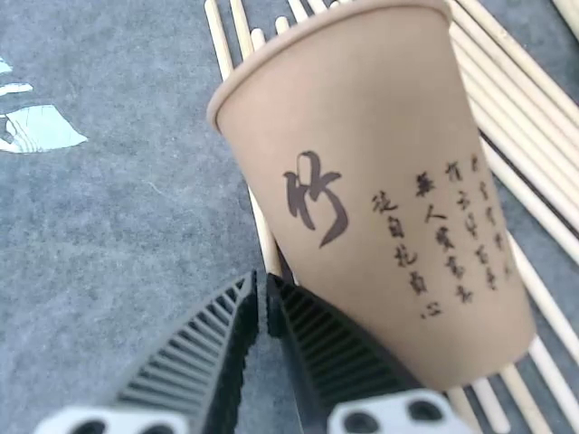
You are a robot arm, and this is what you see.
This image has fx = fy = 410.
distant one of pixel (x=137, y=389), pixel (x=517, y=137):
pixel (x=517, y=137)
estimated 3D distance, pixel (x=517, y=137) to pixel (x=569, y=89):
4.2 cm
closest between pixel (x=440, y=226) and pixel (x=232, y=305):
pixel (x=440, y=226)
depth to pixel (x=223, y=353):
9.1 cm
